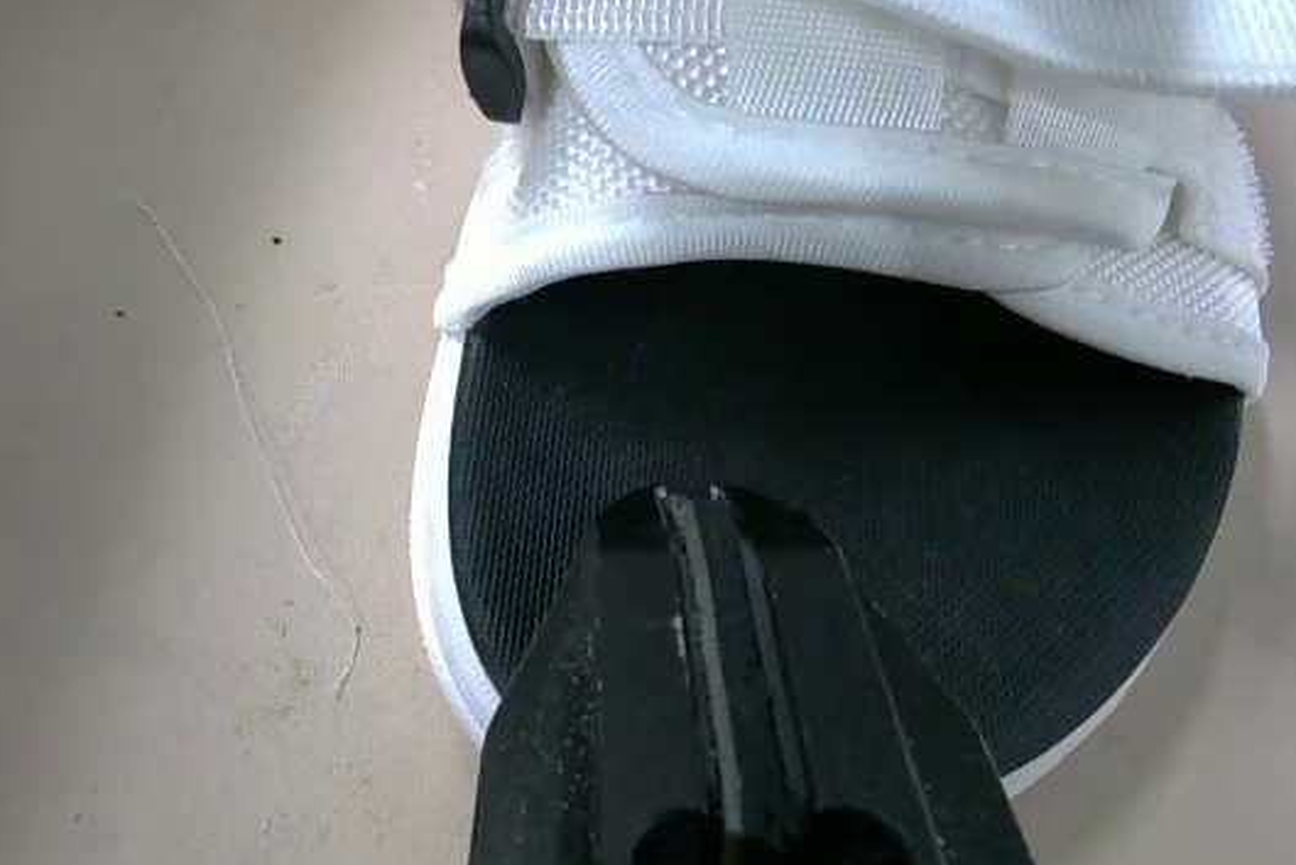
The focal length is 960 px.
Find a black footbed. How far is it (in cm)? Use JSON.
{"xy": [1017, 488], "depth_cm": 11.1}
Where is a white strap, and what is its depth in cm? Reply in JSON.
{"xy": [1177, 6], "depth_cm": 8.6}
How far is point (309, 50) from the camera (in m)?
0.149
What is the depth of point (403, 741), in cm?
10.2
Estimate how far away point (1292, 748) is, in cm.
11.5
